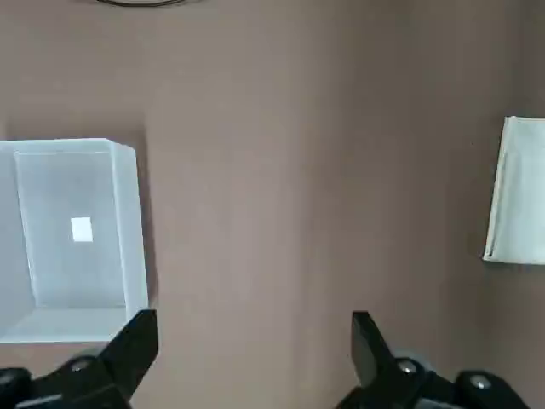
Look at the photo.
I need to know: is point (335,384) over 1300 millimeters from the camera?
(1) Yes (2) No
2
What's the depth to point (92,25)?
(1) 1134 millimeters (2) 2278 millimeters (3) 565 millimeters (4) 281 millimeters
3
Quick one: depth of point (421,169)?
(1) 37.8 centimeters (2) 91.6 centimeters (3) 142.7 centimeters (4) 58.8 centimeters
4
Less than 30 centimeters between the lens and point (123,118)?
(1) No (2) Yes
1
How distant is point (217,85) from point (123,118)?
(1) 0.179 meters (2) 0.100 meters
1
